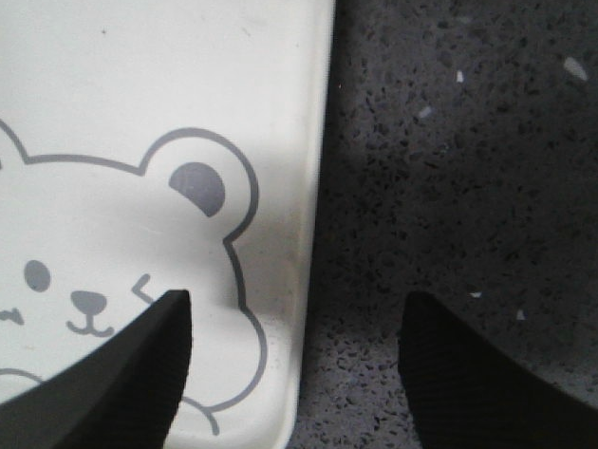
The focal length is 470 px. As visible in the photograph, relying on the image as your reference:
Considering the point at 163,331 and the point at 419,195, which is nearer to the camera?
the point at 163,331

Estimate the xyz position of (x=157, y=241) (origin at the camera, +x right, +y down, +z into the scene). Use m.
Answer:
(-0.044, 0.005, 0.146)

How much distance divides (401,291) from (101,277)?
95 millimetres

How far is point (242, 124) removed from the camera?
13.0 centimetres

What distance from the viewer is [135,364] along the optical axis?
82 mm

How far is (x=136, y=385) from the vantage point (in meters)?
0.08

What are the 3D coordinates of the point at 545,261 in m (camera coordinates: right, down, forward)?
(0.068, 0.010, 0.132)

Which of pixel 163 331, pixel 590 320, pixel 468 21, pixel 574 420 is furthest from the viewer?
pixel 590 320

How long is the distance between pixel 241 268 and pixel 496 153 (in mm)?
79

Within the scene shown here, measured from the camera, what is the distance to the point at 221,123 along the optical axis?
0.13 m

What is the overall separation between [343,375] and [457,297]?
4.4cm

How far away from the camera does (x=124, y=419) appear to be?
7.6 cm

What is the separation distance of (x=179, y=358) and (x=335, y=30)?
0.09 m

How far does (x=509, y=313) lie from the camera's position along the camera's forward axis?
0.452 ft

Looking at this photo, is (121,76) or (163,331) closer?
(163,331)

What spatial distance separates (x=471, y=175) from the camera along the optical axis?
0.416ft

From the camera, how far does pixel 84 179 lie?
0.14 m

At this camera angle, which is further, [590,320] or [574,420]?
[590,320]

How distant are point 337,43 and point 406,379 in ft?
0.28

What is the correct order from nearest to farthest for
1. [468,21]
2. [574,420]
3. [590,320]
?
[574,420] → [468,21] → [590,320]

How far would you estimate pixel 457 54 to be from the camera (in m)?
0.12

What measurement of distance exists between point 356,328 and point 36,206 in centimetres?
10.7

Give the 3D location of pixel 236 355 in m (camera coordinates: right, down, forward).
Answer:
(-0.020, 0.042, 0.154)
